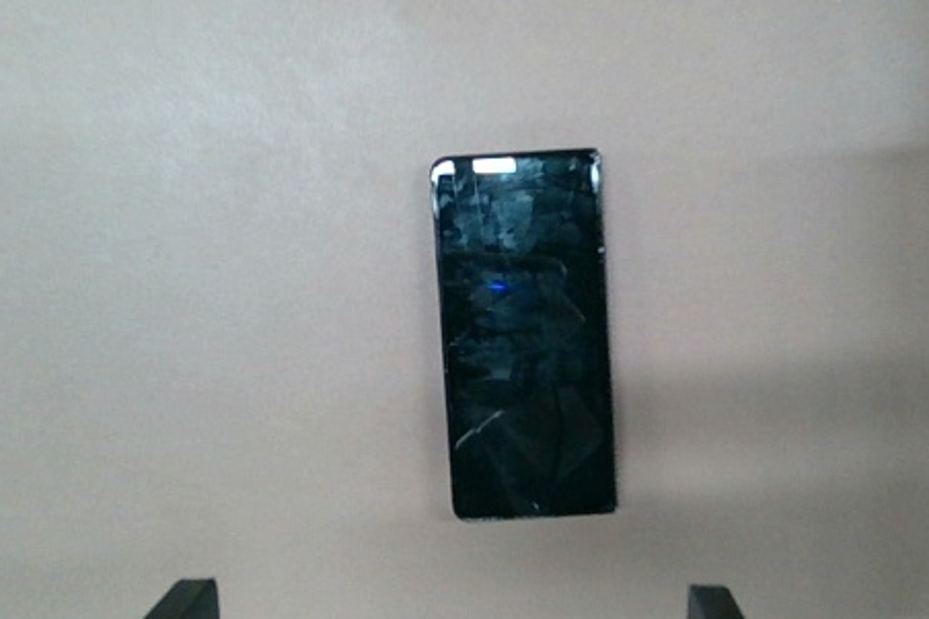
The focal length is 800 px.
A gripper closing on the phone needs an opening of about 7.0 centimetres.
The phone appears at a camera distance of 33.7 centimetres.
